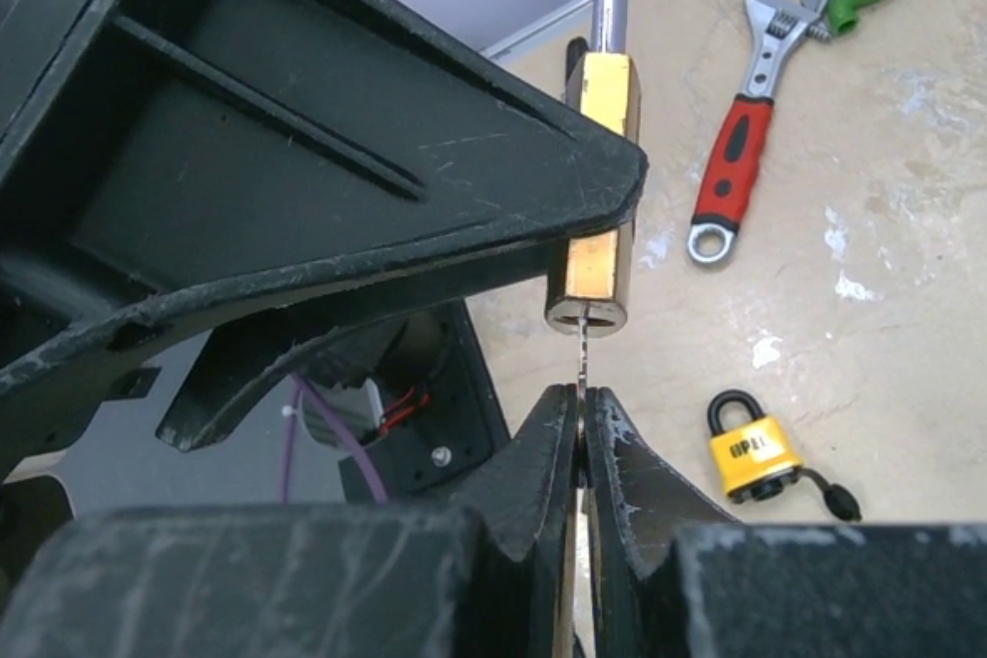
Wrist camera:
In the real scene, the yellow padlock located at (753, 454) and the red-handled wrench located at (783, 19) are separated by three hundred twenty-eight millimetres, point to point.
The camera is separated from the red-handled wrench by five hundred forty-seven millimetres.
The physical length of the yellow padlock located at (753, 454) comes to roughly sixty-eight millimetres.
